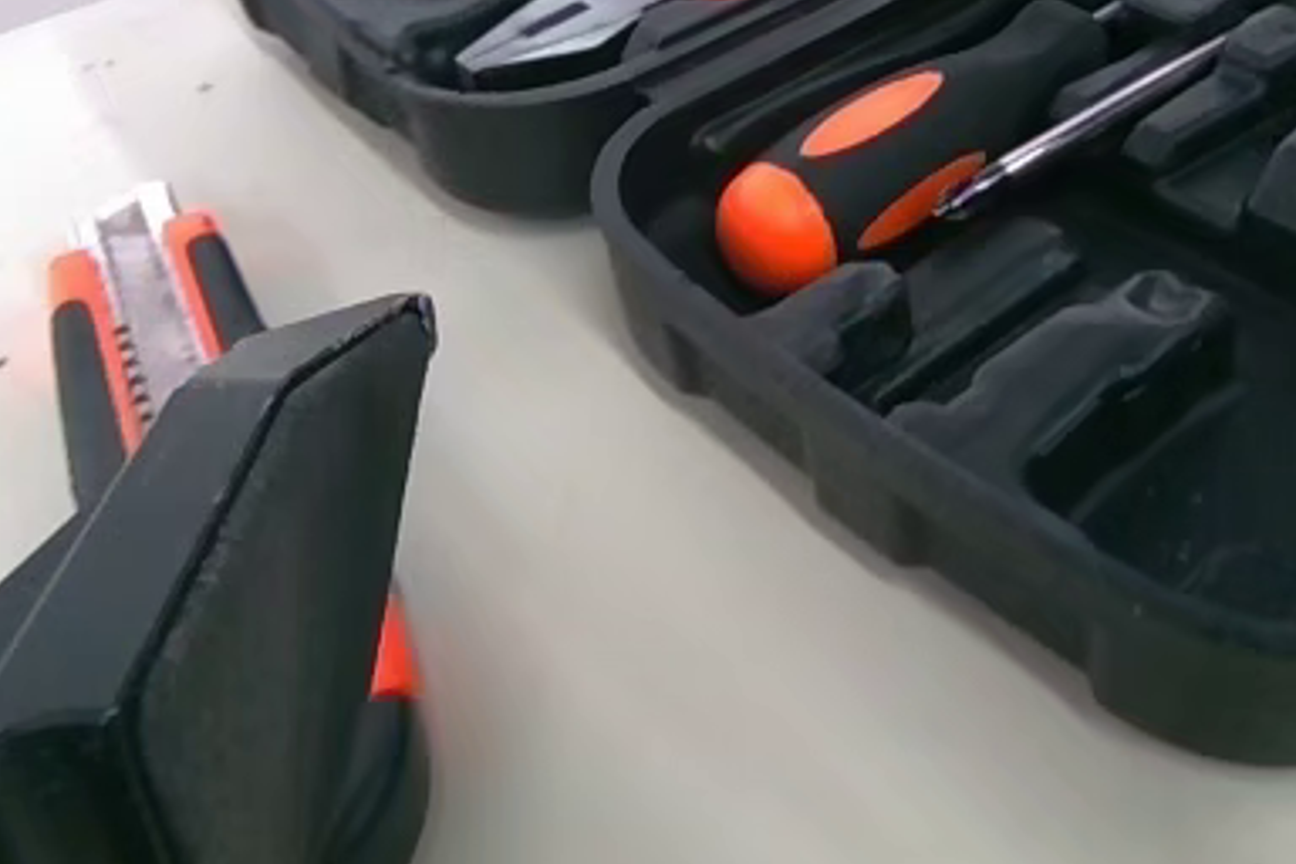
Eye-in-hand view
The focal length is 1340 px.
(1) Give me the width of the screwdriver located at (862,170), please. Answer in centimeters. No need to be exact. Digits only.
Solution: 2
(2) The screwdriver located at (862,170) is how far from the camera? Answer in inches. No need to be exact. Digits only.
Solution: 8
